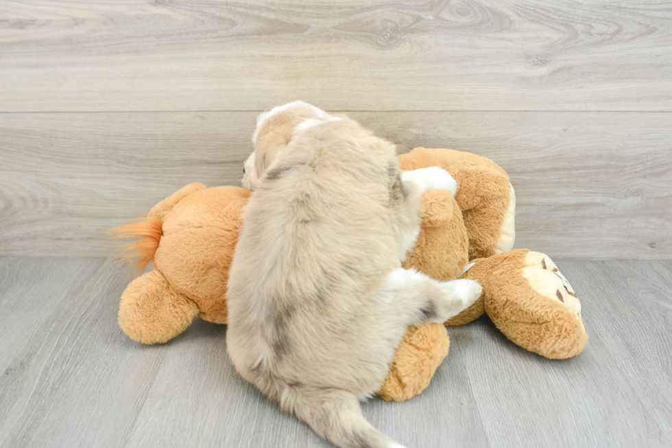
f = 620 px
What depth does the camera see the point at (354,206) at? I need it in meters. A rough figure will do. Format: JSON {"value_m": 0.55}
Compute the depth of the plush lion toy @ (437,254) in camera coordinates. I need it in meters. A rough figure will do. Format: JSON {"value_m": 0.62}
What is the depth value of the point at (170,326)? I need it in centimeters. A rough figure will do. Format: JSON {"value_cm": 63}
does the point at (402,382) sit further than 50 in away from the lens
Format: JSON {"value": false}
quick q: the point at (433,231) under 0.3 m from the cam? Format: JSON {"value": false}
